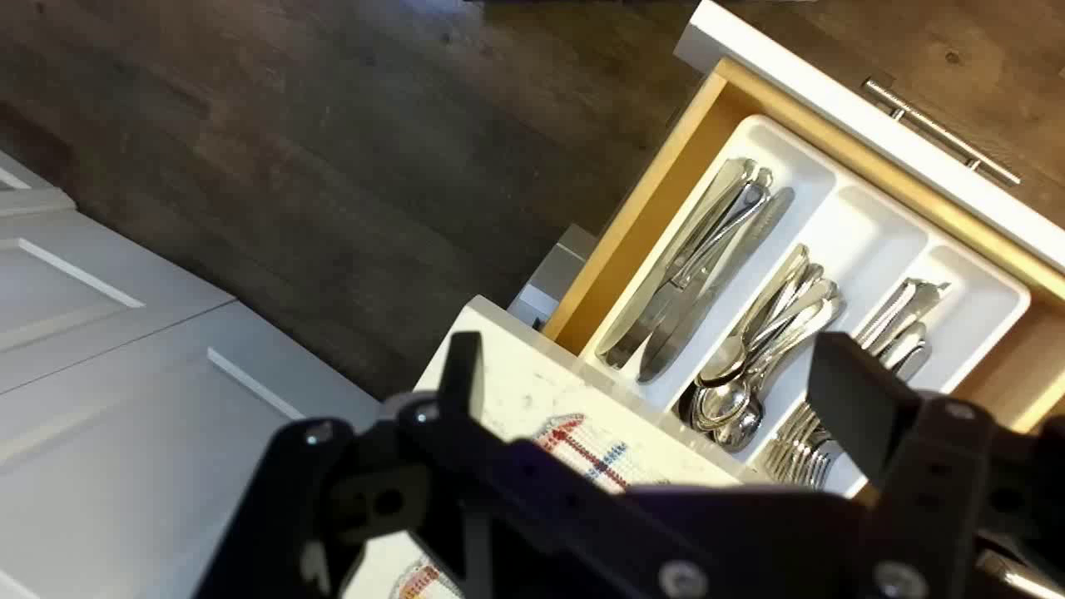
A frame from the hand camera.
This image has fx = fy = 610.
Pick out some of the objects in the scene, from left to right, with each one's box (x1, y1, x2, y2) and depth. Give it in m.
1. white cabinet: [0, 303, 378, 599]; 0.968 m
2. white cabinet: [0, 210, 232, 393]; 1.256 m
3. wooden drawer: [543, 58, 1065, 431]; 0.531 m
4. white cutlery tray: [580, 115, 1030, 468]; 0.552 m
5. silver table knife: [638, 188, 794, 382]; 0.602 m
6. silver spoon: [711, 295, 845, 453]; 0.582 m

